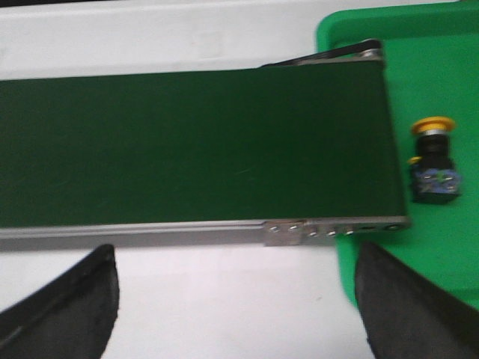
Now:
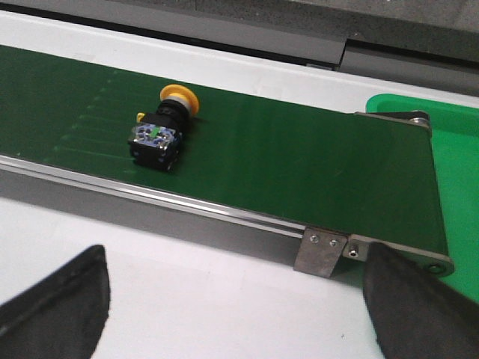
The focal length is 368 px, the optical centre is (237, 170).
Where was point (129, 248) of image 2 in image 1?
hidden
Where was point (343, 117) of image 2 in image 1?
[285, 73]
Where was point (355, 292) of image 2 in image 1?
[326, 251]
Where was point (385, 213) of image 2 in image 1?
[339, 184]
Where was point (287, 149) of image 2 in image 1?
[231, 131]
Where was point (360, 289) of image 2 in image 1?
[331, 249]
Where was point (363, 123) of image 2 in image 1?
[308, 74]
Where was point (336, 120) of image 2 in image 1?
[279, 79]
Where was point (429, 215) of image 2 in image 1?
[385, 174]
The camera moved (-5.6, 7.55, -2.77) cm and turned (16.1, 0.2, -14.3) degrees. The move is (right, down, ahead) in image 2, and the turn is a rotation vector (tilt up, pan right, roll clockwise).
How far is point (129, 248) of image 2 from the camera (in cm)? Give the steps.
In image 1: hidden, so can't triangulate
Estimated depth ~ 34.6 cm
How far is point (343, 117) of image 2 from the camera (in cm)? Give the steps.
In image 1: (285, 73)
Lens distortion: small
Corrected for the turn = (285, 73) rotated by (-16.1, -0.2, 14.3) degrees = (292, 192)
Shift in y = 192 - 117 = 75 px
Pixels from centre = 192 - 170 = 22 px
Depth = (focal length * move down - pixels from centre * move ahead) / shift = (368 * 7.55 - 22 * (-2.77)) / 75 = (2778.4 - (-60.94)) / 75 = 2839.34 / 75 = 37.9 cm
